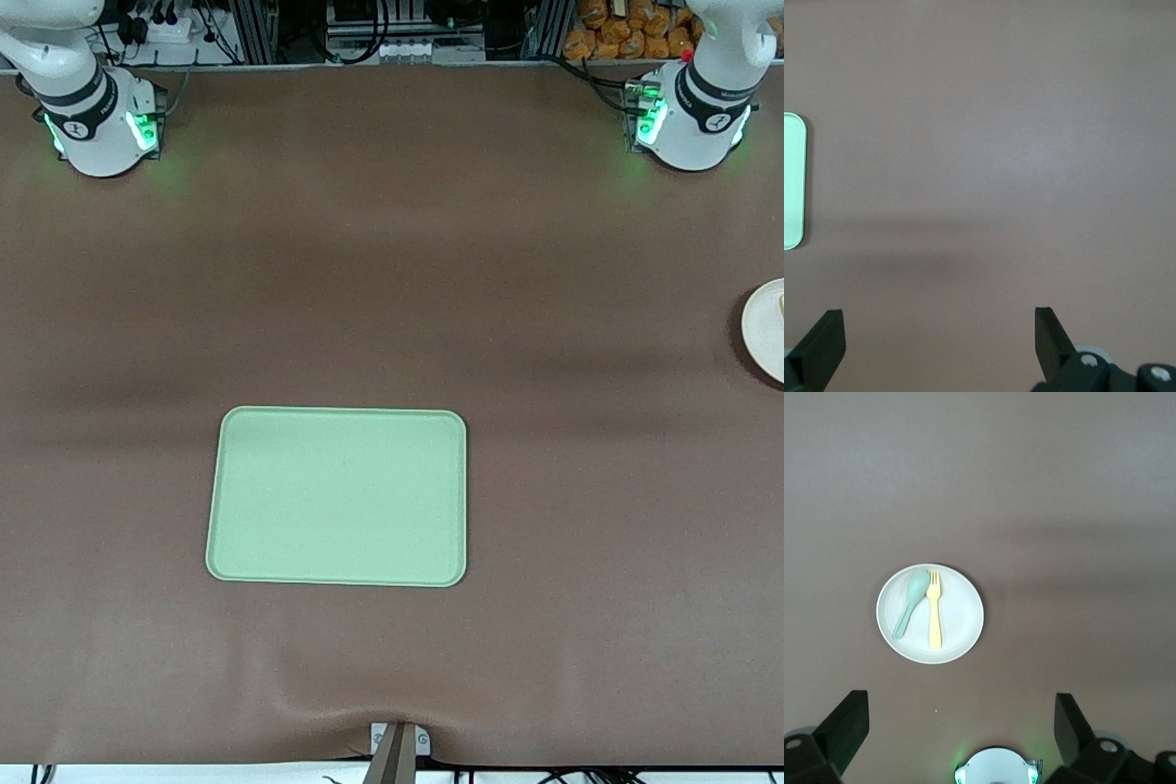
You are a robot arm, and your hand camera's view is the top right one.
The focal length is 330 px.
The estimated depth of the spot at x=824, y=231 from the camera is 0.615 m.
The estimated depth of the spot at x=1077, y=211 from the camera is 0.616 m.
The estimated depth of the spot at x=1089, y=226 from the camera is 0.617 m.
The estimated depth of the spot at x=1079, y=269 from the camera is 0.620 m.
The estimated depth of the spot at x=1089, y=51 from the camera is 0.605 m.
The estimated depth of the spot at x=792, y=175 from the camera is 0.607 m.
